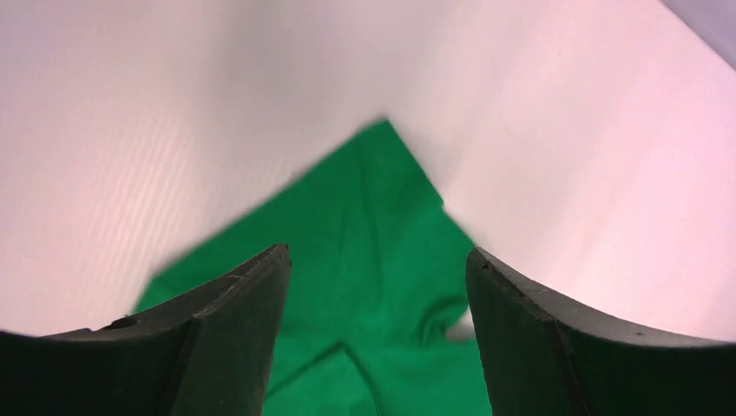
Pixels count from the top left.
the surface at (x=232, y=276) camera depth (centimetres) = 11.0
which nearer the surface at (x=632, y=125) or the surface at (x=265, y=47) = surface at (x=265, y=47)
nearest to cam (the surface at (x=195, y=186)|the surface at (x=369, y=239)) = surface at (x=195, y=186)
measured distance the surface at (x=265, y=47) to the surface at (x=232, y=276) (centimetres) = 15.3
